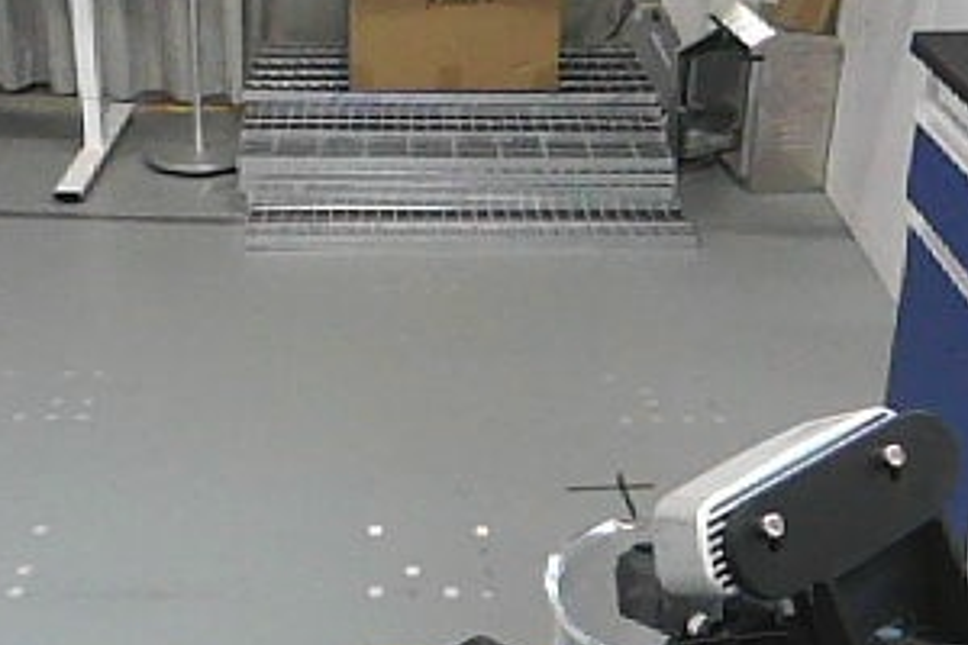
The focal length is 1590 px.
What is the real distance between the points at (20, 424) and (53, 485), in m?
0.255
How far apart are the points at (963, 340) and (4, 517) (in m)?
1.403
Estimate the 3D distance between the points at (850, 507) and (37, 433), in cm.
242.1
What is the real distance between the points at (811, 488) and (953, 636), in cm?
6.3
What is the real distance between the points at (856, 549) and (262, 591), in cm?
193.8
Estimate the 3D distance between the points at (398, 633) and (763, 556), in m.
1.800
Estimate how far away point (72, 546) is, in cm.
242.0
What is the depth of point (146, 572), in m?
2.263
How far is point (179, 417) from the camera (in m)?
2.720
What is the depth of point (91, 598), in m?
2.239
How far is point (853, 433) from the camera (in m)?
0.391
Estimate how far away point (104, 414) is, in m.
2.721
